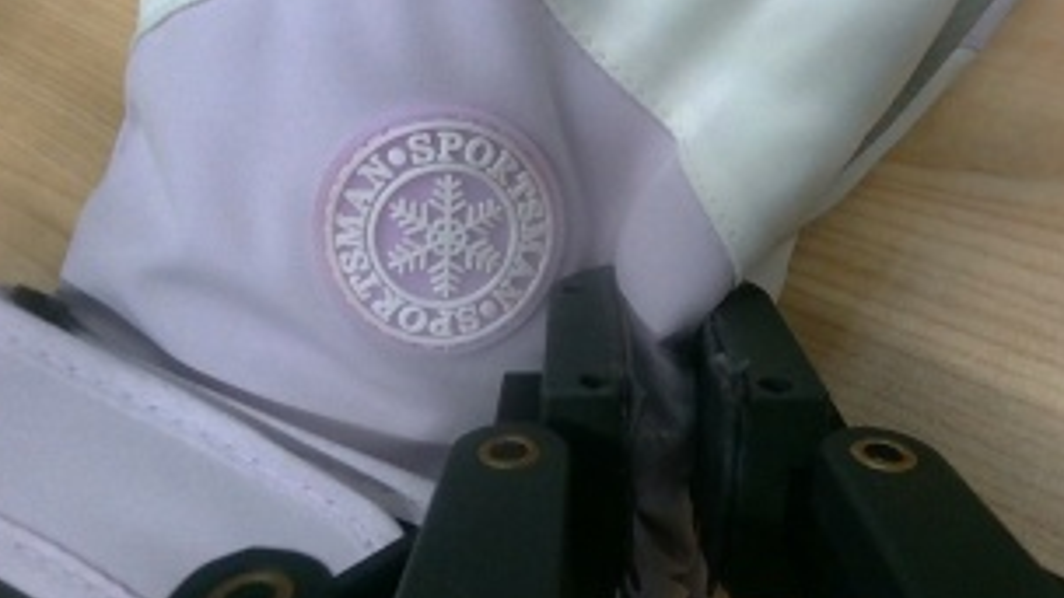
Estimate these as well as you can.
Would the round snowflake logo make it through a 1 cm-wide passage? Format: JSON
Answer:
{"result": false}
If you measured straight from the round snowflake logo at x=439, y=204 to the glove at x=491, y=85 with a ruler, what would you get? (Unit: cm) Format: JSON
Answer:
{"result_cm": 1.5}
Can you tell how far the glove is from the camera? (Unit: cm) Format: JSON
Answer:
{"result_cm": 8.6}
